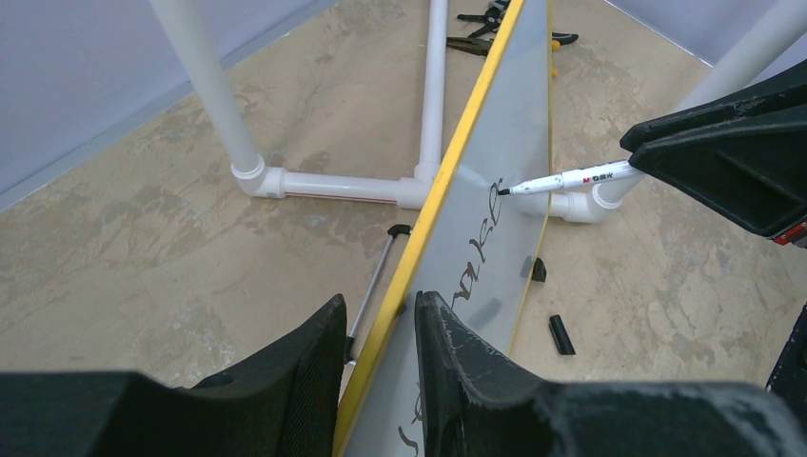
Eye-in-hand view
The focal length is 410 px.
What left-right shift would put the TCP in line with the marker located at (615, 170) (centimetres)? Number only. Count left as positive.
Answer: -11.6
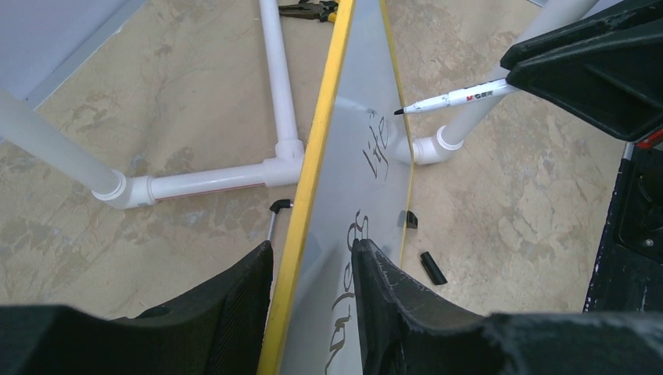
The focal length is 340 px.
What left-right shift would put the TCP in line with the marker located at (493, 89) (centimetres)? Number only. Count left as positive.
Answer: -10.2
